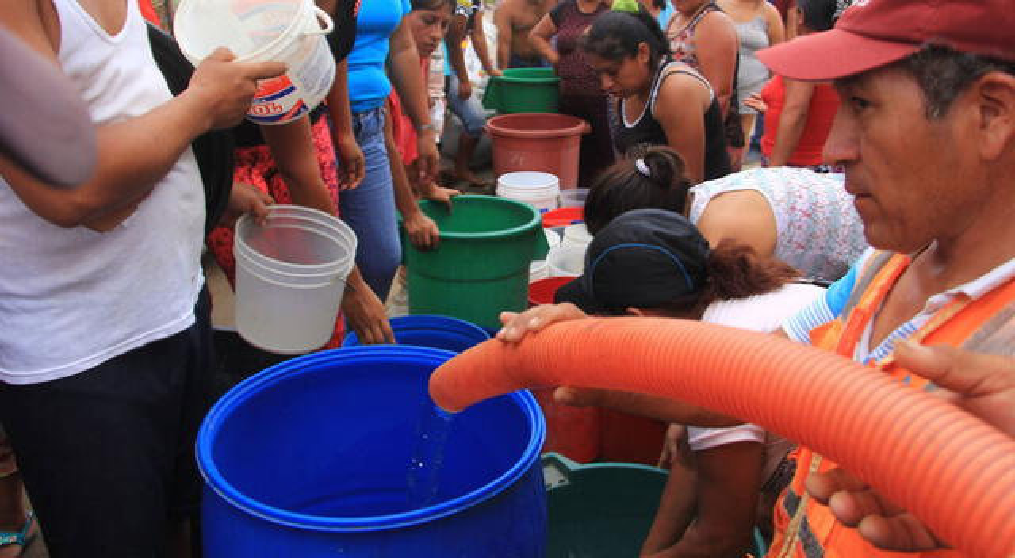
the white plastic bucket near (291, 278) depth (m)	2.20
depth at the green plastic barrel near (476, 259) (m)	3.05
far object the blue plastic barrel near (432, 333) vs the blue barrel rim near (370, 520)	blue plastic barrel
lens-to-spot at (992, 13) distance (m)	1.28
